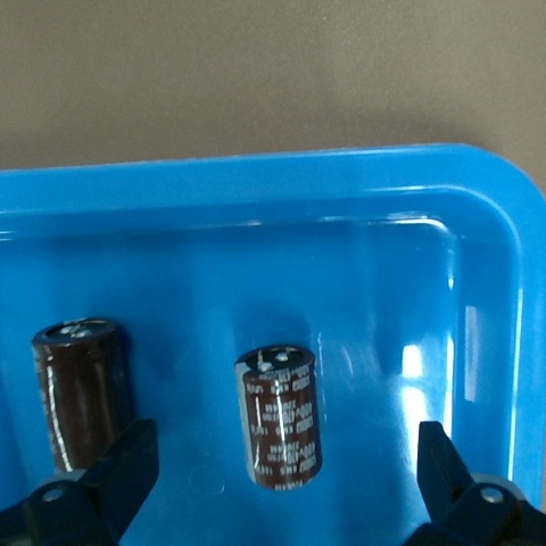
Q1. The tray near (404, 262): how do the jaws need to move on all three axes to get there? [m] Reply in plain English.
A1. The arm brings its fingertips to the tray by translating the gripper 0.044 metres to the right, 0.068 metres up and 0.011 metres forward.

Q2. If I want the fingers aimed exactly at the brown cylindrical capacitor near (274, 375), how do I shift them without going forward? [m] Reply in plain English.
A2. Aligning the claw with the brown cylindrical capacitor near (274, 375) in the gripper frame takes 0.004 metres to the left and 0.030 metres up.

